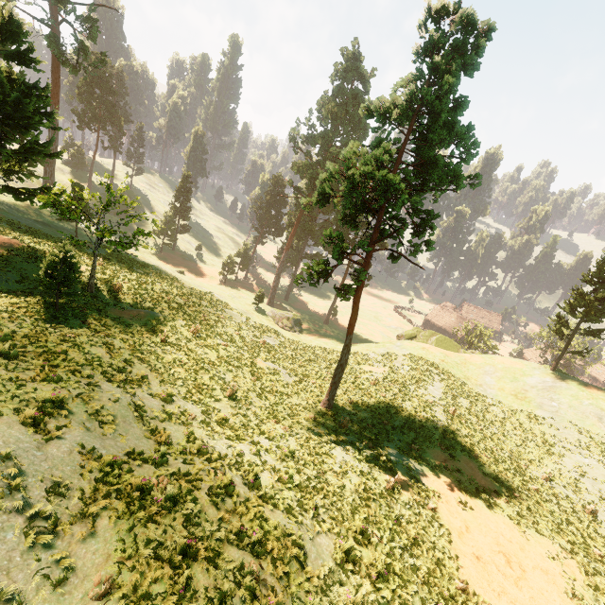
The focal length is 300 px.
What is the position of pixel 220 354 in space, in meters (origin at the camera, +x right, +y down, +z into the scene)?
(-5.41, 3.47, 20.03)

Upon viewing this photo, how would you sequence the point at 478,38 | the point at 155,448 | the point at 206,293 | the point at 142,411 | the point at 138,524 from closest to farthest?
the point at 138,524, the point at 155,448, the point at 142,411, the point at 478,38, the point at 206,293

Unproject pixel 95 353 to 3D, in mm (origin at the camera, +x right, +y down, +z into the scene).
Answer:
(-8845, 2166, 12953)

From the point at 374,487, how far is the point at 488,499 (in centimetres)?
728

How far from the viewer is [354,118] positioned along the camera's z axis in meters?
43.5

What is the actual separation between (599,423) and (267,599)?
120ft

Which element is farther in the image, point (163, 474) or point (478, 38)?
point (478, 38)

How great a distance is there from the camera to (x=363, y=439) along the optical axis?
1752 cm

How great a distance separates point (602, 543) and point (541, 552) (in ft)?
23.0

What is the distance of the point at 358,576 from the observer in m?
8.45

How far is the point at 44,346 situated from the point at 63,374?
2.37 m

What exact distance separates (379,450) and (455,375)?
22.9m

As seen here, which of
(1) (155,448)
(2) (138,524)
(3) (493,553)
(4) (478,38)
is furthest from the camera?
(4) (478,38)

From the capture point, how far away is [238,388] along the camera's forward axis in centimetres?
1756

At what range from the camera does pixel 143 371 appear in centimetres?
1324

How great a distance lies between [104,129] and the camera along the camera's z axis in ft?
182

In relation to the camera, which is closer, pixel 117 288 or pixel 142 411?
pixel 142 411

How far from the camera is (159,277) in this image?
103ft

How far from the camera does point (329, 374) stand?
28.9 metres

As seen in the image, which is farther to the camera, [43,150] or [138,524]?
[43,150]

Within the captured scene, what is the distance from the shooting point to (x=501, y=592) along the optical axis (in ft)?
35.9

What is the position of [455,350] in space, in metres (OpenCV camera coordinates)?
(21.45, 6.71, 42.50)

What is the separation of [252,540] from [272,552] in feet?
2.38
